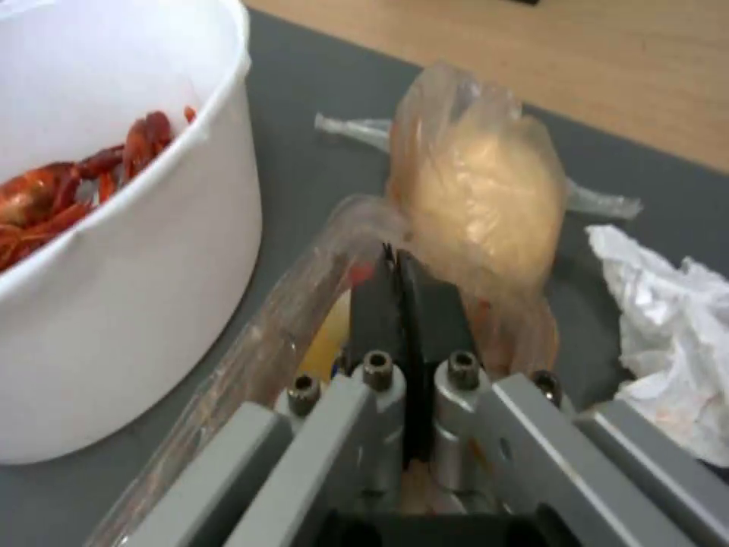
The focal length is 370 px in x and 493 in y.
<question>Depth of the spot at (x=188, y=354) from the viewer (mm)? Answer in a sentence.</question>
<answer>From the lens, the spot at (x=188, y=354) is about 186 millimeters away.</answer>
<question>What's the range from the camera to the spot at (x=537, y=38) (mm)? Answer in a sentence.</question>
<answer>Looking through the camera, the spot at (x=537, y=38) is about 339 millimeters away.</answer>
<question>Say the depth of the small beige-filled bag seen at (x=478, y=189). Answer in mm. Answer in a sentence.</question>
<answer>The distance from the camera to the small beige-filled bag seen at (x=478, y=189) comes out to 171 millimeters.</answer>
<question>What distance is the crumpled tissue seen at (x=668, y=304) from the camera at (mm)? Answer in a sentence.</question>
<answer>The crumpled tissue seen at (x=668, y=304) sits 153 millimeters from the camera.</answer>
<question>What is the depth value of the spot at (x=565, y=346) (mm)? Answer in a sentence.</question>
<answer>The estimated depth of the spot at (x=565, y=346) from the camera is 178 millimeters.</answer>
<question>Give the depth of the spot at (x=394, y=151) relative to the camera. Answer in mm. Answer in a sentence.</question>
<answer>The distance between the lens and the spot at (x=394, y=151) is 212 millimeters.</answer>
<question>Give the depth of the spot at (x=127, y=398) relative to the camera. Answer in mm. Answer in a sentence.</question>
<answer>In this image, the depth of the spot at (x=127, y=398) is roughly 171 millimeters.</answer>
